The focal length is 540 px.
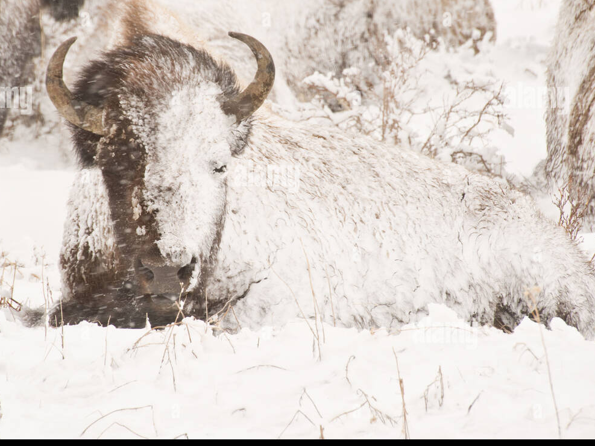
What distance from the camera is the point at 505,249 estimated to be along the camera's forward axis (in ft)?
12.0

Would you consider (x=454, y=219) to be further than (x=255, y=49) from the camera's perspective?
Yes

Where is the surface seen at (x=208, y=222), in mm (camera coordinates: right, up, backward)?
(-499, 2, -3009)

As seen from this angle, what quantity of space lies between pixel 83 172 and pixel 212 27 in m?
2.35

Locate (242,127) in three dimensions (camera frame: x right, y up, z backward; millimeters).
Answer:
(-337, 586, -3299)

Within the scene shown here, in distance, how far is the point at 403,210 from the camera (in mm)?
3700

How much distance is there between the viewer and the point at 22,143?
4.78 m

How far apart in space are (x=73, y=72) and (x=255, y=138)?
130 centimetres

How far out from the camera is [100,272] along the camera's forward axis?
3444 millimetres

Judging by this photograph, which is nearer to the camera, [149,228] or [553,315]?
[149,228]

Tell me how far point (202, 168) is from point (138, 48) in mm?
1004

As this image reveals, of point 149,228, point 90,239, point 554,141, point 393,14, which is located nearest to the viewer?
point 149,228

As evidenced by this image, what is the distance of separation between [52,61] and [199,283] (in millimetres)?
1480

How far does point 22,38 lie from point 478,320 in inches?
176

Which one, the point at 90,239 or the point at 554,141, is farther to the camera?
the point at 554,141

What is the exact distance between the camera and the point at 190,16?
4.98 m

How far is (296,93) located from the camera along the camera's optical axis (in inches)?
221

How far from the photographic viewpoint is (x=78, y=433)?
166 centimetres

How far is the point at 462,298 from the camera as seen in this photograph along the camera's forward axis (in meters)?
3.58

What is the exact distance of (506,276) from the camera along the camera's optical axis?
3619 millimetres

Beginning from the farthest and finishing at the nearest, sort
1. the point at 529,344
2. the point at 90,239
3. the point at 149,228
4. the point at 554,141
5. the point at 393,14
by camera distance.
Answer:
the point at 393,14
the point at 554,141
the point at 90,239
the point at 149,228
the point at 529,344

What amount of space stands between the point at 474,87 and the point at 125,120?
3.36 m

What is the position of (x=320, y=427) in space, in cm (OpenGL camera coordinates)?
(6, -58, -157)
